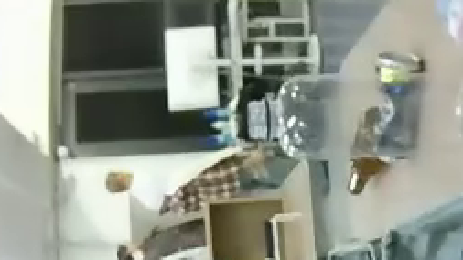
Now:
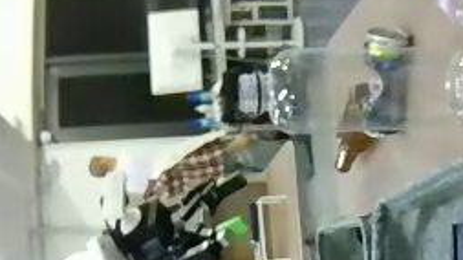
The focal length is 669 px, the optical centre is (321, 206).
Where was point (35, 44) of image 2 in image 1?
[53, 59]
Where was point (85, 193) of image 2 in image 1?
[101, 208]
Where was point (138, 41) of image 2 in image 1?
[155, 57]
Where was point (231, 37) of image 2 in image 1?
[248, 54]
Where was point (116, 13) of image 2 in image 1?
[133, 29]
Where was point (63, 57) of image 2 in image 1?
[80, 73]
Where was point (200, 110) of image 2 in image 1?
[216, 127]
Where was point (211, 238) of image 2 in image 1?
moved
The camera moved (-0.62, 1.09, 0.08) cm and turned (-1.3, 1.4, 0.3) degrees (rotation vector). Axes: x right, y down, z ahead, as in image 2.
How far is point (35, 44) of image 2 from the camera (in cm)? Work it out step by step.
In image 1: (53, 59)
Lens distortion: too large to triangulate
Depth by eye: about 526.9 cm
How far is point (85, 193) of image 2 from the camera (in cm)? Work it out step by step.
In image 1: (101, 208)
Lens distortion: too large to triangulate
Depth by eye: about 560.7 cm
